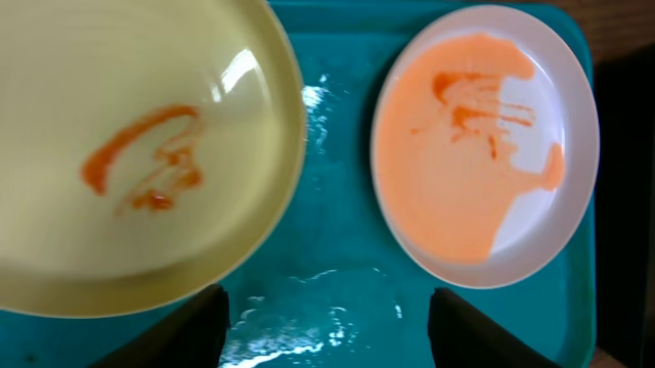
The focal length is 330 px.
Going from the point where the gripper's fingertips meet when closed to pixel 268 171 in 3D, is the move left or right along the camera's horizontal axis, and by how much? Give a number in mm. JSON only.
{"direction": "left", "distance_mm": 33}

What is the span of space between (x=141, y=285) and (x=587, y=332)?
1.103 ft

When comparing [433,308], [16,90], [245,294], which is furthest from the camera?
[245,294]

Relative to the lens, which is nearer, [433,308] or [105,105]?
[433,308]

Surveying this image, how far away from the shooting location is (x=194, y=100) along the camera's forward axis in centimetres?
17.2

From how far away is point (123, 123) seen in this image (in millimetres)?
164

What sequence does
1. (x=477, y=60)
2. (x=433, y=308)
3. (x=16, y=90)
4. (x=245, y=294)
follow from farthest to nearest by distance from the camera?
(x=477, y=60), (x=245, y=294), (x=16, y=90), (x=433, y=308)

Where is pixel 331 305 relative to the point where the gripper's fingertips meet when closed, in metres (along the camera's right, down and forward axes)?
(0.002, 0.045, 0.122)

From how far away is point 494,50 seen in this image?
0.23 meters

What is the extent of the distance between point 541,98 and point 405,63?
124 millimetres

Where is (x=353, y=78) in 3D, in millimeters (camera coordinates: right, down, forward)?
(16, -68, 210)

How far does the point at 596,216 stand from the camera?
0.899ft

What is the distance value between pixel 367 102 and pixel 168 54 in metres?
0.12

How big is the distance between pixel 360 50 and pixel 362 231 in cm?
11.6

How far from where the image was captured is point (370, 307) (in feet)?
0.74

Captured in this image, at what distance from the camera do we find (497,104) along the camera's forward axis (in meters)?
0.24

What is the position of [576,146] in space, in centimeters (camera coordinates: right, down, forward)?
(19.3, -3.0, 25.6)

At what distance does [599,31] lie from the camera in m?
0.27

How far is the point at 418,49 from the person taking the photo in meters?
0.21

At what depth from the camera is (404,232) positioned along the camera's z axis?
219mm

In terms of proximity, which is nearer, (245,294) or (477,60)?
(245,294)

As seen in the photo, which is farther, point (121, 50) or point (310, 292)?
point (310, 292)

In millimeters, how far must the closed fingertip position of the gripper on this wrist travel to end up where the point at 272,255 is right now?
113

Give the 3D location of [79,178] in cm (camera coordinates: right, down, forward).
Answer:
(-12.2, -0.3, 16.1)

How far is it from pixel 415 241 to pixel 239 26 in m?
0.17

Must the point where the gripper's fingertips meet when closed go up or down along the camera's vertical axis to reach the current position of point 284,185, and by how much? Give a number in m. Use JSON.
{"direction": "up", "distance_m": 0.033}

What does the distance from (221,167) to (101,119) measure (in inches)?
2.38
